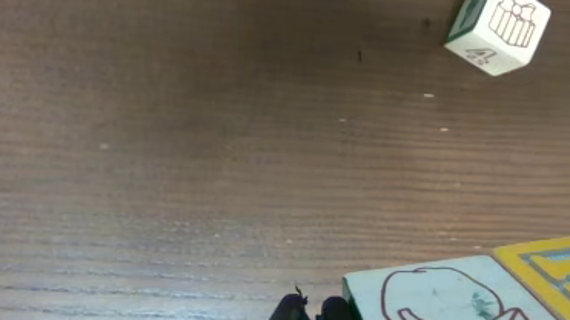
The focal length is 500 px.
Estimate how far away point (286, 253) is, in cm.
21.6
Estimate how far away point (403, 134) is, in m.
0.232
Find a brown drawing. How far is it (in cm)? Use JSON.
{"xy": [447, 316], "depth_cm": 8.6}
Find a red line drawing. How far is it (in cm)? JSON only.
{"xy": [509, 23], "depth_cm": 21.6}
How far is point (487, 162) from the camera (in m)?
0.242
